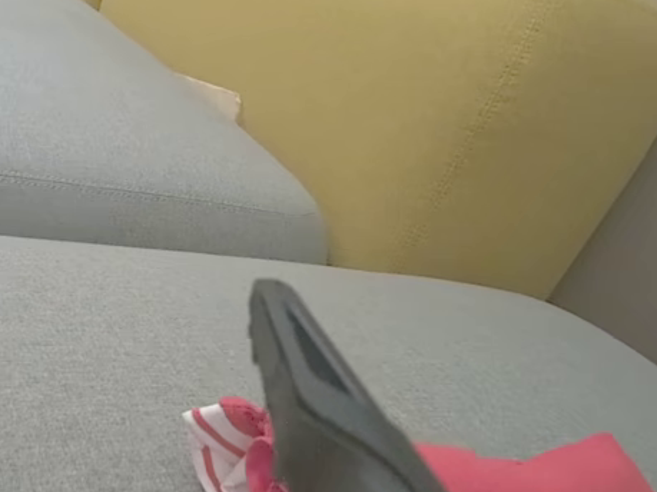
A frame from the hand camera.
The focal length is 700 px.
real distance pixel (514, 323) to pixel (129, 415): 42.6 centimetres
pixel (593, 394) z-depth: 56.4 centimetres
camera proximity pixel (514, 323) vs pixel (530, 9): pixel (514, 323)
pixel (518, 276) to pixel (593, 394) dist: 41.3 centimetres
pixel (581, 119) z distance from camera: 86.7 centimetres
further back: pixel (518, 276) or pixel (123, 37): pixel (123, 37)
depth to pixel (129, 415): 29.7 centimetres
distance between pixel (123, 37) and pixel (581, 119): 72.9 centimetres
